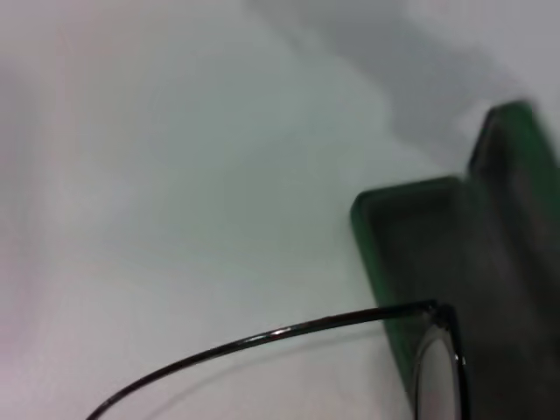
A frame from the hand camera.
The spot at pixel (23, 76) is less than 49 centimeters from camera, true?
[1] No
[2] Yes
2
Say how far the case at (499, 263) is from the spot at pixel (105, 143).
[1] 83.9 centimeters
[2] 20.0 centimeters
[3] 172.1 centimeters
[4] 40.9 centimeters
2
Would you say the case at (499, 263) sits under 60 centimeters away from the camera?
[1] No
[2] Yes
2
Of the two, the spot at pixel (21, 379) and the spot at pixel (449, 122), which one is farther back?
[1] the spot at pixel (21, 379)
[2] the spot at pixel (449, 122)
2
Compute the depth of the spot at pixel (65, 101) in camera coordinates.
[1] 13.2 centimeters
[2] 26.6 centimeters
2
Depth reading at the spot at pixel (141, 116)?
[1] 26.7 centimeters
[2] 17.4 centimeters
1
I'd like to know the distance between the spot at pixel (141, 116) and the spot at pixel (21, 379).
[1] 24.8 centimeters
[2] 89.6 centimeters
[3] 47.2 centimeters
[4] 13.1 centimeters
4
Estimate the distance that separates the spot at pixel (65, 101) and the spot at pixel (49, 240).
[1] 1.0 centimeters
[2] 7.3 centimeters
[3] 3.7 centimeters
[4] 1.9 centimeters
2
